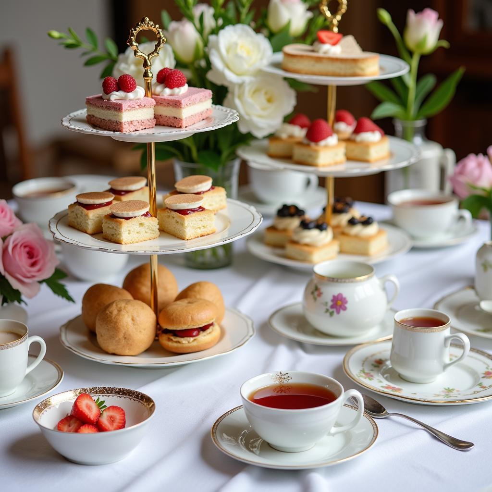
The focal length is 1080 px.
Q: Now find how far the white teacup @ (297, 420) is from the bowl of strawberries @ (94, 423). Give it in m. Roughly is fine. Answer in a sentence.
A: Taking depth into account, the bowl of strawberries @ (94, 423) and the white teacup @ (297, 420) are 0.19 m apart.
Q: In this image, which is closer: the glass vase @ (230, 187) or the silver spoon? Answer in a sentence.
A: Between the glass vase @ (230, 187) and the silver spoon, the one closer to the camera is the silver spoon.
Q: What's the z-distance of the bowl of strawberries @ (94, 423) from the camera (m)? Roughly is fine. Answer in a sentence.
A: Relative to the camera, the bowl of strawberries @ (94, 423) sits at a depth of 0.98 m.
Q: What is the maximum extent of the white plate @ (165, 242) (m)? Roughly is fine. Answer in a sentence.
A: The object referred to as the white plate @ (165, 242) is roughly 0.22 m long.
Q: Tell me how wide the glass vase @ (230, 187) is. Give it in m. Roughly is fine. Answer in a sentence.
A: Edge to edge, the glass vase @ (230, 187) spans 0.08 m.
